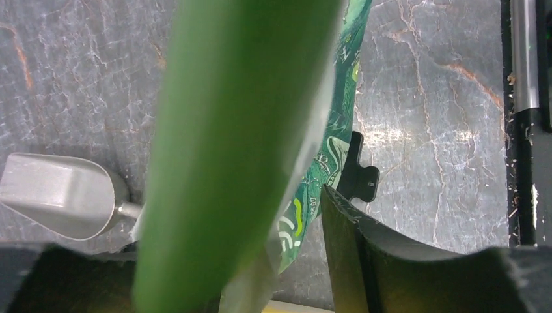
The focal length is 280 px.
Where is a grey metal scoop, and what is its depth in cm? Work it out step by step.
Position in the image: (60, 190)
Opposite edges: (58, 233), (82, 159)
Size in the image = sqrt((82 - 58)**2 + (233 - 159)**2) = 78 px
Real size ~ 8.1 cm
Distance from the camera = focal length * real size / size in the image = 280 * 8.1 / 78 = 29.1 cm
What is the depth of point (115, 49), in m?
0.328
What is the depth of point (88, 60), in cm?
32.9
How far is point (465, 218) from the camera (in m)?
0.290
